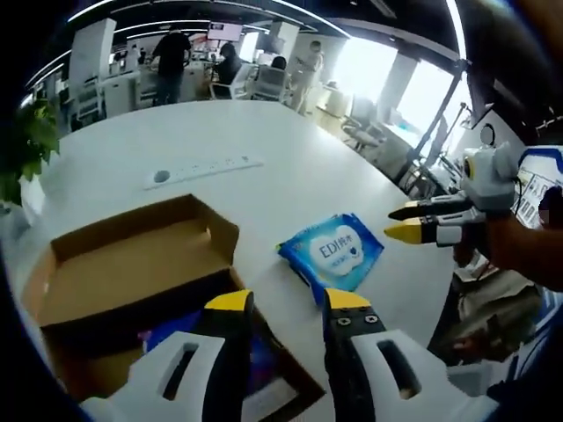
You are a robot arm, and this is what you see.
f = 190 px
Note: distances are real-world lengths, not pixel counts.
Length of the straight line joining the spot at (392,163) and the spot at (353,81)? Answer: approx. 303 centimeters
distance from the spot at (401,137) to the pack near (332,253)? Answer: approx. 207 centimeters
From where the camera sits, does the spot at (325,70) lie nearer than the pack near (332,253)? Answer: nope
At what distance from the camera does the spot at (353,81) appear? Answer: approx. 357 centimeters
